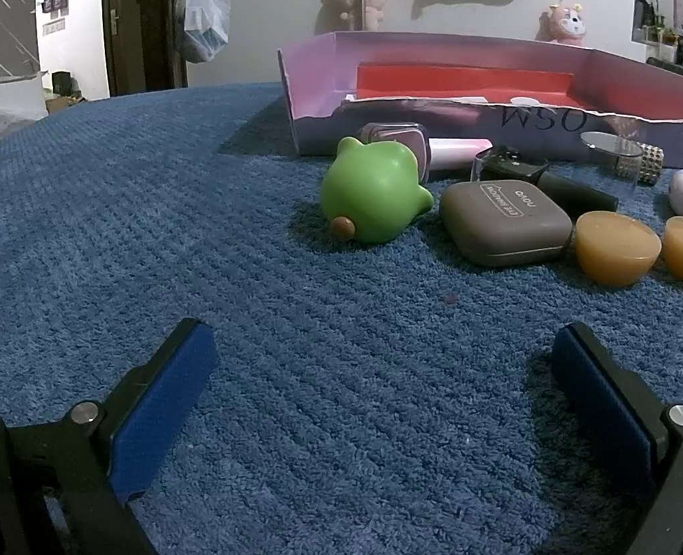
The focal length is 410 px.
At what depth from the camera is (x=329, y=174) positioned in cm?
15.9

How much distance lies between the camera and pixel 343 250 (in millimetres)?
164

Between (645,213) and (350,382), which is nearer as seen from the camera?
(350,382)

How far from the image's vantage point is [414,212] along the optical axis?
16.5cm

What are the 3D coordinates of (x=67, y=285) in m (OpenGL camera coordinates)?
(-0.116, -0.008, -0.146)

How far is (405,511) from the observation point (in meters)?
0.079

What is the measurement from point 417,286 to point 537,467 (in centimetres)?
7.7

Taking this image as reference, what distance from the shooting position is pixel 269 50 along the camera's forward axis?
131.5 cm

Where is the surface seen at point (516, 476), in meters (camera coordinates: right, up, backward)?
(0.039, -0.049, -0.082)

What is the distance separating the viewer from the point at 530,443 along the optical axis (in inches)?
3.49

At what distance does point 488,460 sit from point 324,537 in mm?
42

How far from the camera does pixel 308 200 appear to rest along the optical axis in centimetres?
20.2

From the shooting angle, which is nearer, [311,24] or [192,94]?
[192,94]

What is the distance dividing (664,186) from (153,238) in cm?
30.3

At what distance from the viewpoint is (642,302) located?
0.402ft

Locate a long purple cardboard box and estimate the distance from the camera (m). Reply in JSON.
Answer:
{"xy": [644, 132], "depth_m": 0.209}

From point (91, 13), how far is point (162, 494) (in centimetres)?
475.6

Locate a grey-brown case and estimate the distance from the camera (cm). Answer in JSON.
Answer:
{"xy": [505, 223], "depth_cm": 14.2}

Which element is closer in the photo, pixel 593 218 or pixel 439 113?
pixel 593 218
